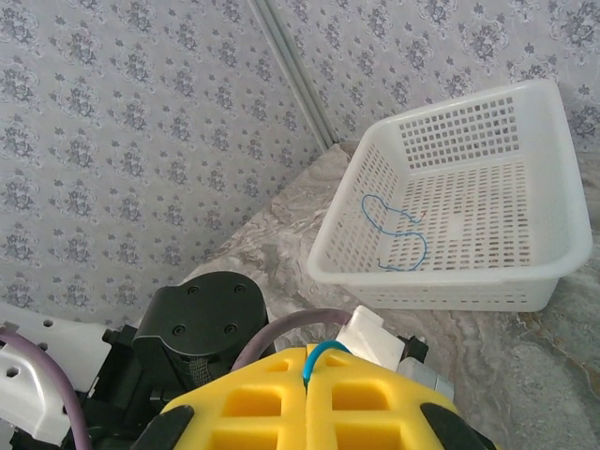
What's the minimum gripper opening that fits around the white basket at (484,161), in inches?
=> 10.4 in
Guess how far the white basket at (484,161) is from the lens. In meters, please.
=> 0.560 m
